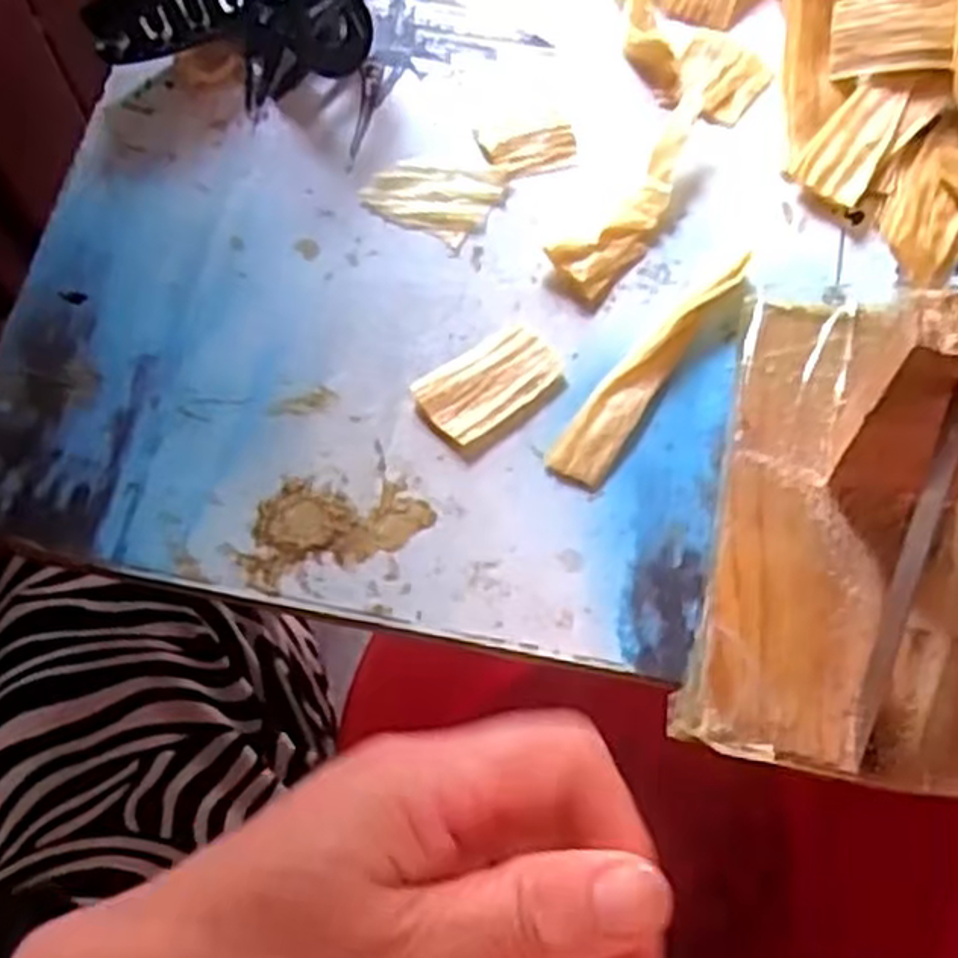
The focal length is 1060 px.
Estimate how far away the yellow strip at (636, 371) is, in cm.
34.2
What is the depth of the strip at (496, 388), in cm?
34.2
